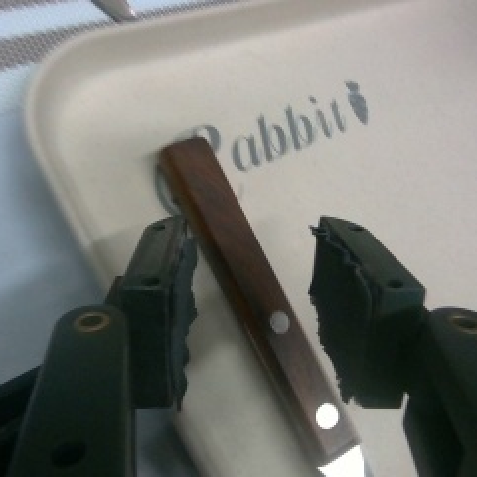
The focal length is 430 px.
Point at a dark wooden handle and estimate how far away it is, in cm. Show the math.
Location: (193, 173)
Endpoints: (236, 311), (281, 287)
Apparent size = sqrt((281 - 236)^2 + (311 - 287)^2) = 51 px
True size ≈ 1.5 cm
Depth = focal length * true size / apparent size = 430 * 1.5 / 51 = 12.6 cm
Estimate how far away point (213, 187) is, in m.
0.13
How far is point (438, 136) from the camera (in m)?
0.18
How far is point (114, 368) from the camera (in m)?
0.06
